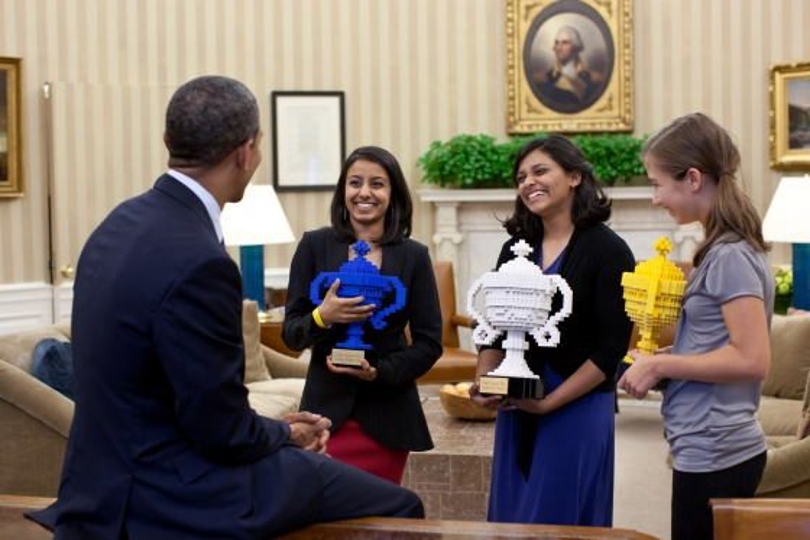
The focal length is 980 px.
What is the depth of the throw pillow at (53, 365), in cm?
421.9
